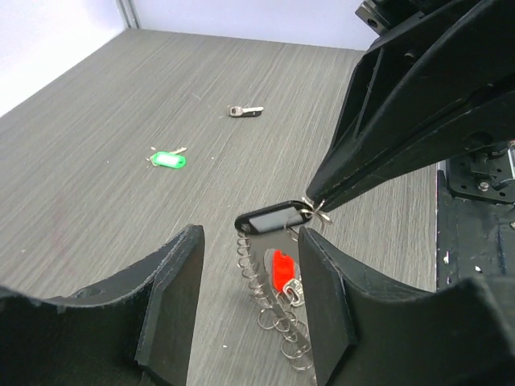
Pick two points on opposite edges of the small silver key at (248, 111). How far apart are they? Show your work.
Real span ≈ 5.3 cm
Edge pixels: (228, 111), (261, 111)
Apparent span = 261 − 228 = 33 px
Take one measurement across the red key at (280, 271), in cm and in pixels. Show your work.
Real span ≈ 2.3 cm
Edge pixels: (272, 271), (294, 271)
Apparent span = 294 − 272 = 22 px
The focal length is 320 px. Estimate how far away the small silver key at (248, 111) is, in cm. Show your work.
Distance from the camera = focal length × real span / apparent span = 320 × 5.3 / 33 = 51.4 cm
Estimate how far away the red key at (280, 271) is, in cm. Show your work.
Distance from the camera = focal length × real span / apparent span = 320 × 2.3 / 22 = 33.5 cm
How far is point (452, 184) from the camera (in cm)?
36.9
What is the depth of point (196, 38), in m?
0.699
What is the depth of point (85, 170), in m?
0.436
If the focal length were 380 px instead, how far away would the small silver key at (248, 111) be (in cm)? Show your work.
Distance from the camera = focal length × real span / apparent span = 380 × 5.3 / 33 = 61.0 cm
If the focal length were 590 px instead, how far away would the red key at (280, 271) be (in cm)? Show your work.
Distance from the camera = focal length × real span / apparent span = 590 × 2.3 / 22 = 61.7 cm
